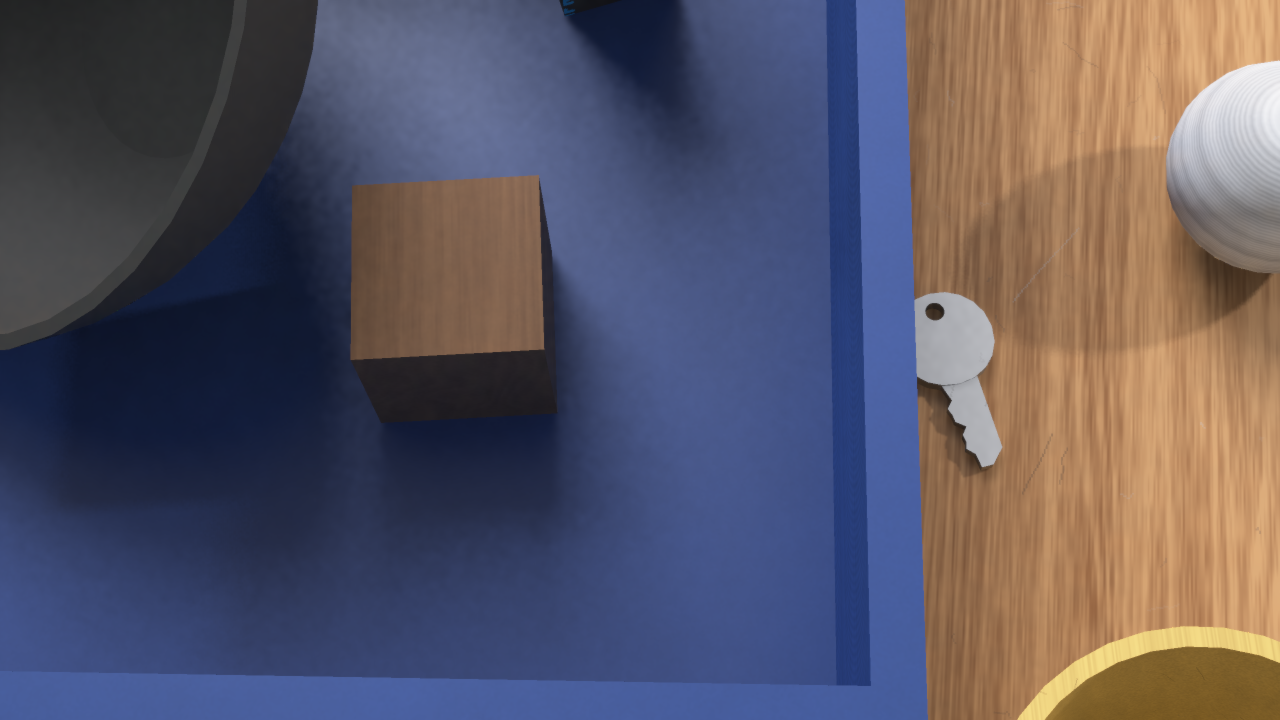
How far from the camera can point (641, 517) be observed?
375mm

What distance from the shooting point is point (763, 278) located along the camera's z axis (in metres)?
0.393

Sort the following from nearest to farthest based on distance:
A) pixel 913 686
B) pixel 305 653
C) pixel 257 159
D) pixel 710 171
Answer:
pixel 913 686, pixel 257 159, pixel 305 653, pixel 710 171

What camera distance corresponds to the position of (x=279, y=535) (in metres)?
0.376

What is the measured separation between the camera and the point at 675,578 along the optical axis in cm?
37.0

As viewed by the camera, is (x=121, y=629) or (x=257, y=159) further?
(x=121, y=629)

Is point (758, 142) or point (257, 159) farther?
point (758, 142)

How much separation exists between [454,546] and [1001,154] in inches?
5.71

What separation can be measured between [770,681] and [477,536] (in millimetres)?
65

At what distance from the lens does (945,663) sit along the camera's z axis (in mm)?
366

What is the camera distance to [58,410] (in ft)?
1.268

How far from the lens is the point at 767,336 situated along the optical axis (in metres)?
0.388

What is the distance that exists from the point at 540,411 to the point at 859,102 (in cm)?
9.8

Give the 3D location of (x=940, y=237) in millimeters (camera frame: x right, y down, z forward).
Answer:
(64, -26, 398)

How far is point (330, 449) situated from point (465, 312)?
0.165 feet

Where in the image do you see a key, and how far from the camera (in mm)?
[958, 367], 384 mm

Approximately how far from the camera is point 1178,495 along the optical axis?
0.377m

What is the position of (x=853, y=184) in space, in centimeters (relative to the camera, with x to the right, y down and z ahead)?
(3.8, -3.1, 33.4)
